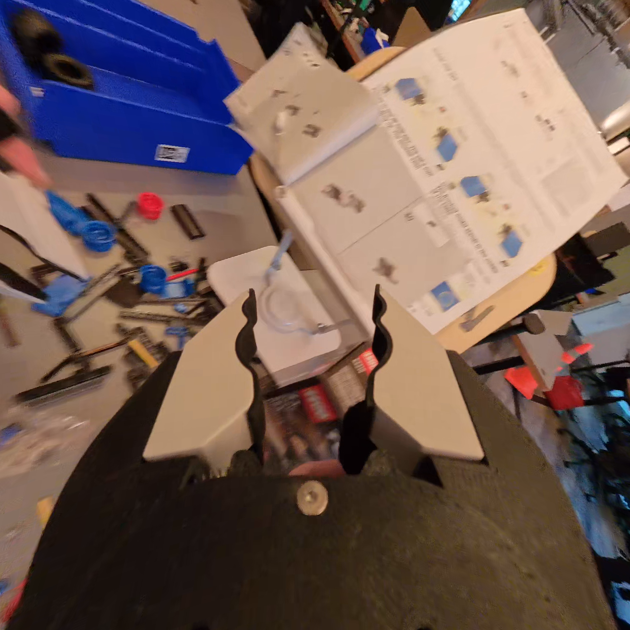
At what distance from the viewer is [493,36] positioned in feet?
1.057

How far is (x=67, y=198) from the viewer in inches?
12.78

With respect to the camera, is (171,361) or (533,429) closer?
(171,361)

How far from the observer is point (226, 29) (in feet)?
2.138

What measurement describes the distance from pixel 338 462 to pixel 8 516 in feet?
0.870

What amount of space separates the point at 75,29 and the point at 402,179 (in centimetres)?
50.8

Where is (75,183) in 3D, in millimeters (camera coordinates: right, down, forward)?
(-305, -168, 337)

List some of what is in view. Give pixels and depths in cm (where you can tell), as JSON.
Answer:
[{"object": "blue bin", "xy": [119, 102], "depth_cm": 30.2}, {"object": "open instruction booklet", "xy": [443, 153], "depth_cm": 30.1}, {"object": "cable", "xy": [269, 308]}]

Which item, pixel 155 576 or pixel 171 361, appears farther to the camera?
pixel 171 361

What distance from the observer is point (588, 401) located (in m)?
3.109

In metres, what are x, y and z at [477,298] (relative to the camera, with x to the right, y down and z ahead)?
(0.188, -0.019, 0.305)

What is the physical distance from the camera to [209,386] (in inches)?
3.00

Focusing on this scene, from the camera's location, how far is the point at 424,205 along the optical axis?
0.300m

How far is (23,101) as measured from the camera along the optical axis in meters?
0.294

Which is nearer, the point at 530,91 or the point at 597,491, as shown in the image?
the point at 530,91

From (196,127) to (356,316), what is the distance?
35.4cm

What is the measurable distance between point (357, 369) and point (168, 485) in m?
0.182

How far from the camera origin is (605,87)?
4296 millimetres
